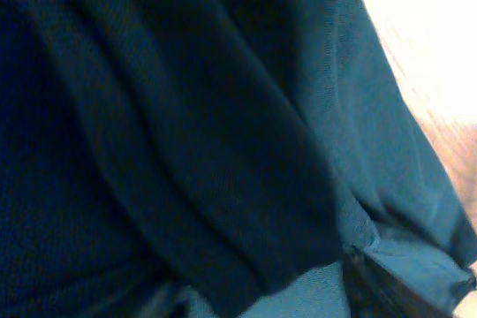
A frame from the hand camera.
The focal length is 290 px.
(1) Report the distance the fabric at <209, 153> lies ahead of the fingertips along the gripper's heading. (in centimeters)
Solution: 2.3
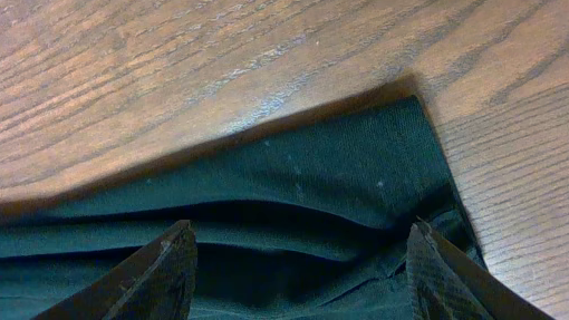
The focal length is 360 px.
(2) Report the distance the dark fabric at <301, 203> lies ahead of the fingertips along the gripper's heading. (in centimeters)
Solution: 9.1
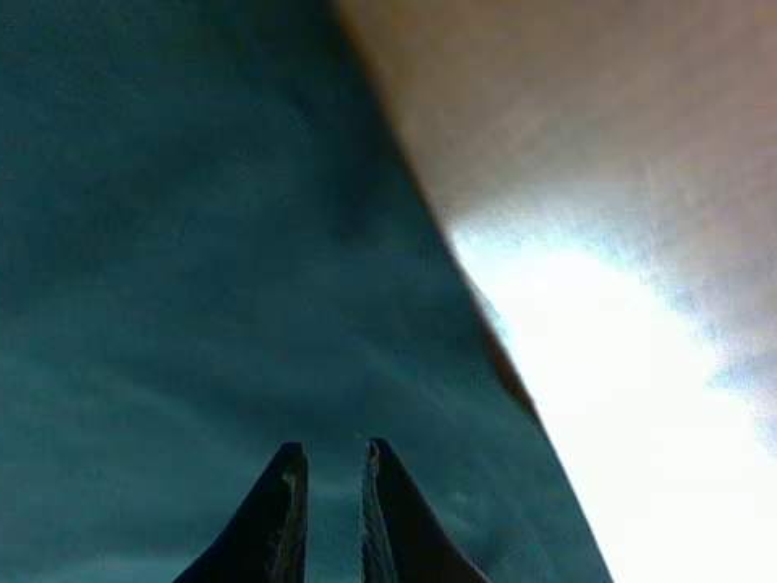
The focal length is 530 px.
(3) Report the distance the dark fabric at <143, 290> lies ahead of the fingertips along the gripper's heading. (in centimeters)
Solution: 5.8
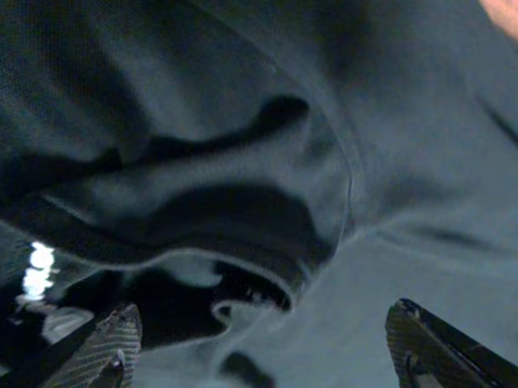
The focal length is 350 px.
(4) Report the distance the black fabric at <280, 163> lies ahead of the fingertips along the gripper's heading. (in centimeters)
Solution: 7.6
